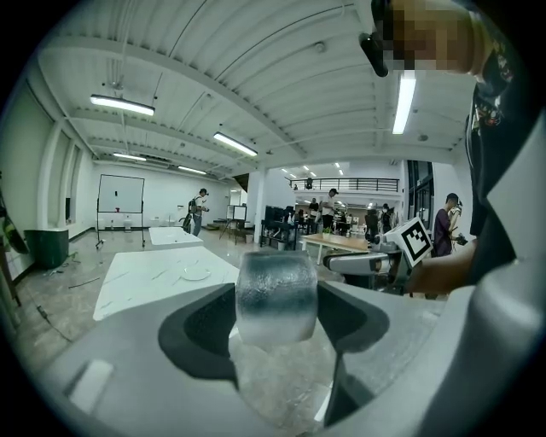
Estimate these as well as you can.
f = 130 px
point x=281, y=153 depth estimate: 374.4 cm
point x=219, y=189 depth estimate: 602.2 cm
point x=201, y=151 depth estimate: 371.2 cm
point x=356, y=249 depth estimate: 157.2 cm
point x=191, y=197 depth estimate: 521.0 cm
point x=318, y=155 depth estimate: 321.8 cm
